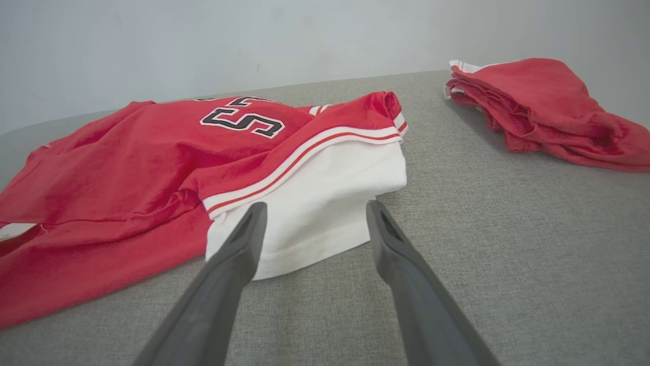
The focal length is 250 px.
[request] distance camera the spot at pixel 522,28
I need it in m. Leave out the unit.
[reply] 0.520
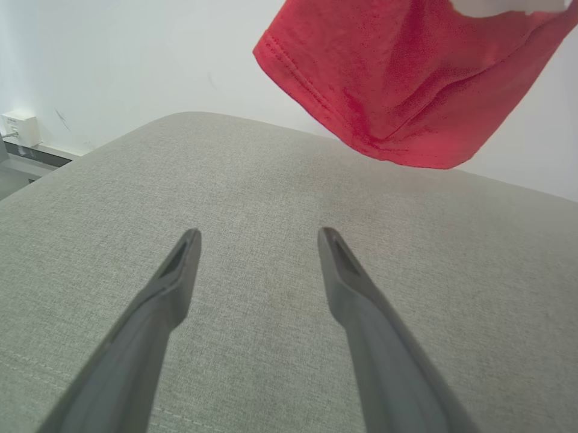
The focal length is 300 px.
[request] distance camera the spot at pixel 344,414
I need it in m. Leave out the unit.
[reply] 0.176
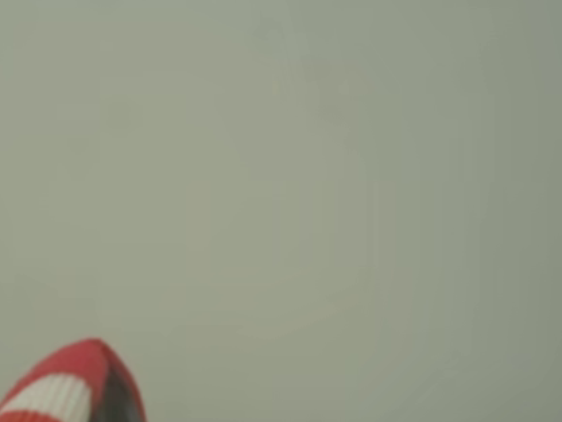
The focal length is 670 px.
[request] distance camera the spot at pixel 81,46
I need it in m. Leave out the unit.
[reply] 0.467
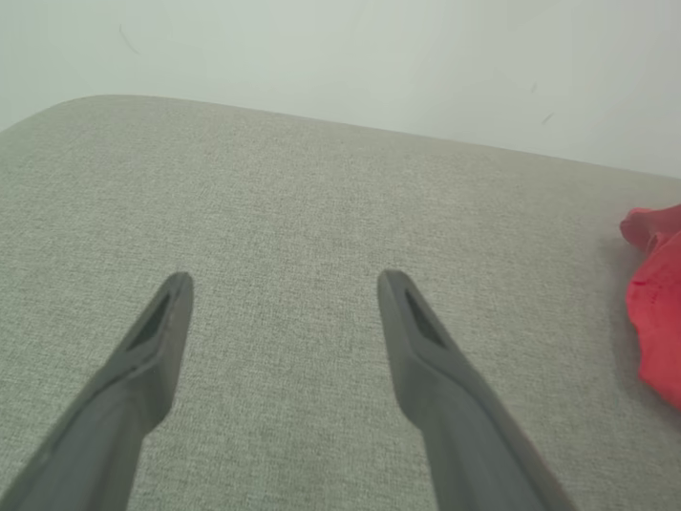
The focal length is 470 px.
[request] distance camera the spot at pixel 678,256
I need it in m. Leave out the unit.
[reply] 0.286
